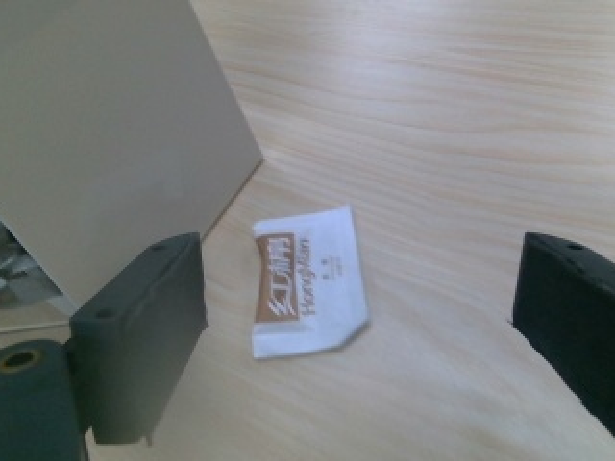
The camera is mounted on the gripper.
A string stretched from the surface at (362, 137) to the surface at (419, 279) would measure 95 mm.
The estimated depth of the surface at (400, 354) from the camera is 173 mm.
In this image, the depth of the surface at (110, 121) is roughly 164 mm.
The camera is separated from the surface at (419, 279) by 188 mm.
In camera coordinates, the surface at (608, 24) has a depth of 241 mm.
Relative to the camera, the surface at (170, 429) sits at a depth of 180 mm.
